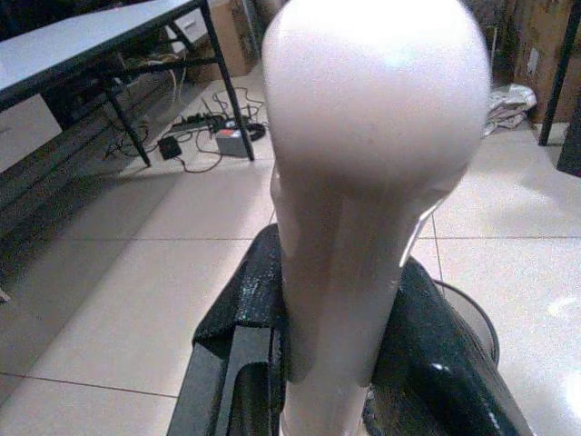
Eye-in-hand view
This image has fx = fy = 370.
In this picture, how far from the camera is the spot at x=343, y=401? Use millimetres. Somewhere near 80 mm.
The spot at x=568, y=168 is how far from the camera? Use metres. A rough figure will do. 1.06 m.
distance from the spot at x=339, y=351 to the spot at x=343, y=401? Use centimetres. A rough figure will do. It's about 2 cm.
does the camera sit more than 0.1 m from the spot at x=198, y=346 no
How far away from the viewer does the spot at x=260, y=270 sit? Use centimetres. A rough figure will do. It's roughly 7 cm from the lens.
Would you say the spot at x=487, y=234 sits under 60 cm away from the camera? no
